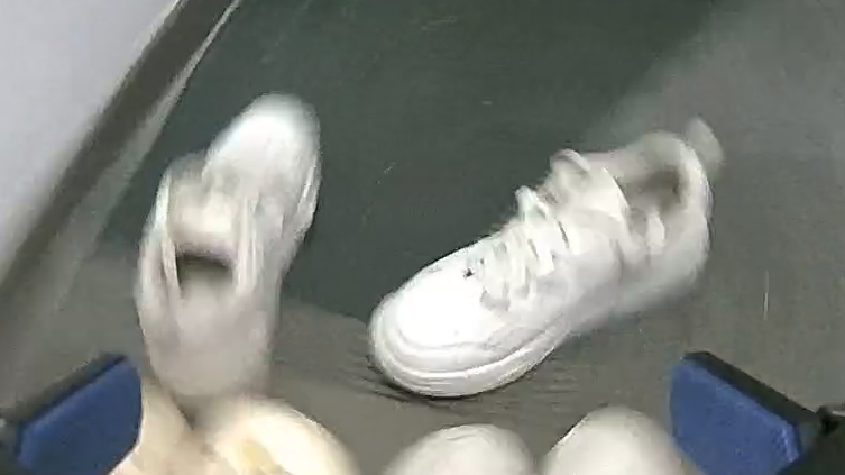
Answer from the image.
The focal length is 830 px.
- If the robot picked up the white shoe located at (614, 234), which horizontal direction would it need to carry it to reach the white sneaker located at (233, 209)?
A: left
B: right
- A
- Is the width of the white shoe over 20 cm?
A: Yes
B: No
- B
